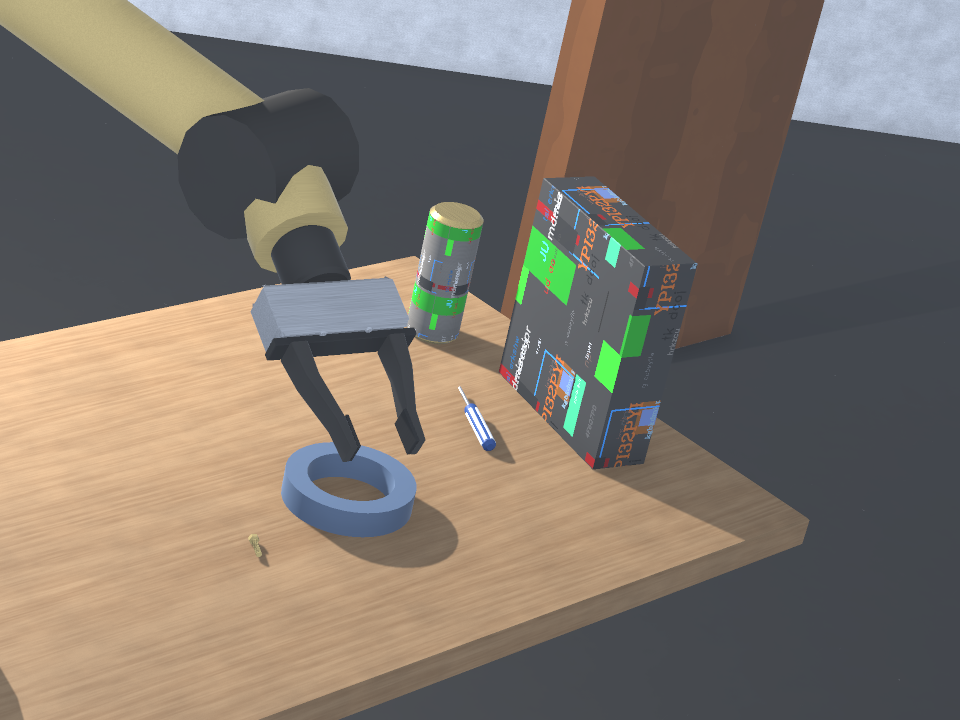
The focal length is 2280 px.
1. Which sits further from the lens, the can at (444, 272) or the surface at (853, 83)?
the surface at (853, 83)
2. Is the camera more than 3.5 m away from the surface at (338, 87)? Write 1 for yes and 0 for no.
1
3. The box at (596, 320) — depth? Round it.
2.1 m
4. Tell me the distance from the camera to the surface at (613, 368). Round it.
2.0 m
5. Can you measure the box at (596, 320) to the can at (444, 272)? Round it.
0.2 m
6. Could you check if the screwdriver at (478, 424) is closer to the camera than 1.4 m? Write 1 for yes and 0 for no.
0
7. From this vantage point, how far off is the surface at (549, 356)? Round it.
2.1 m
